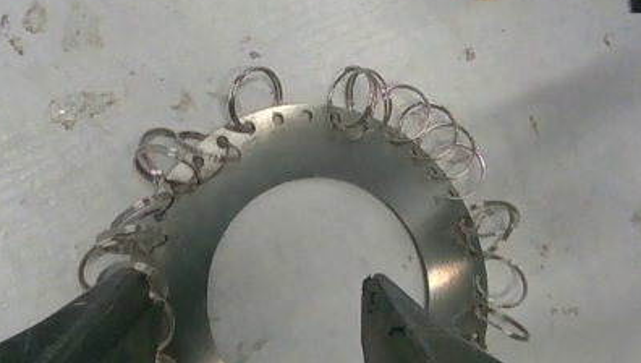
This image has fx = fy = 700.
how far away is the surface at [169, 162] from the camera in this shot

23.6 cm

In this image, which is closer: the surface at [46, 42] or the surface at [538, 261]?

the surface at [46, 42]

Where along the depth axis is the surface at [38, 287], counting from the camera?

21.4 cm

